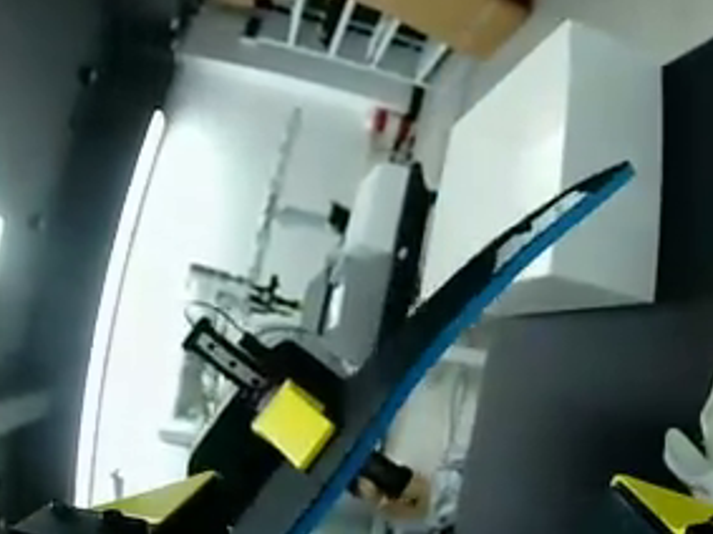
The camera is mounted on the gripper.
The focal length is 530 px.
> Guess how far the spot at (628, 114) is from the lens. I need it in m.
0.522 meters
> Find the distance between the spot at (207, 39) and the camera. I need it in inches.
191.0 inches
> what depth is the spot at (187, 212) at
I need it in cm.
480.6 centimeters
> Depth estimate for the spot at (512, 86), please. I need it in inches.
25.7 inches
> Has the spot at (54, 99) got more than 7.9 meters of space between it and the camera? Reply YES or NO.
NO
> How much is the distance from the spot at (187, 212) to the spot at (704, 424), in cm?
491.1 centimeters
